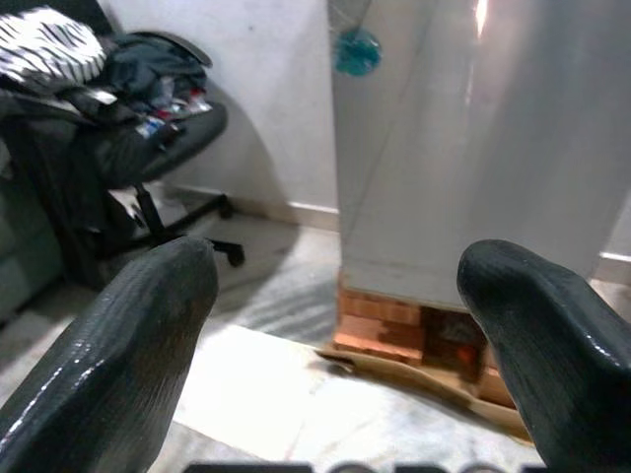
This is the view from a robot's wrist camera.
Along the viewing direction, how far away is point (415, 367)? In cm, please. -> About 90.5 cm
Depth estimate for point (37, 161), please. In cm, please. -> About 85.4 cm
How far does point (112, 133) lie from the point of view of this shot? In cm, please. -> About 90.5 cm
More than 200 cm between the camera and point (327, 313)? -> No
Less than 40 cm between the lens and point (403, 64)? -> No
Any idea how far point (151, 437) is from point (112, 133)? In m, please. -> About 0.978 m
